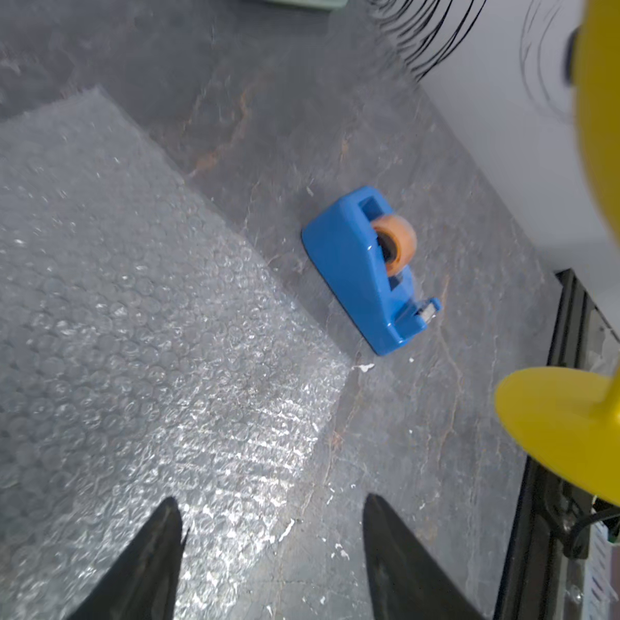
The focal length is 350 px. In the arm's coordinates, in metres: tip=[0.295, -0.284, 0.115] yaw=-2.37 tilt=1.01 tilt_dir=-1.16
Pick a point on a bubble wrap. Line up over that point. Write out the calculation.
Bubble wrap: pixel (52, 356)
Going straight down, the gripper lands at: (173, 499)
Error right in the picture ~ -0.067 m
Error up in the picture ~ 0.060 m
Picture right, in the arm's axes = (cos(yaw), sin(yaw)) = (cos(-2.37), sin(-2.37)) = (-0.717, -0.697)
Picture up, in the arm's axes = (-sin(yaw), cos(yaw)) = (0.697, -0.717)
Move = error right * picture right + error up * picture up = -0.067 * (-0.717, -0.697) + 0.060 * (0.697, -0.717) = (0.090, 0.004) m
Goal = tip + move = (0.295, -0.284) + (0.090, 0.004) = (0.385, -0.280) m
Distance to move = sqrt(0.090**2 + 0.004**2) = 0.090 m
Already lined up (within 0.02 m)? 0.090 >= 0.02, so no
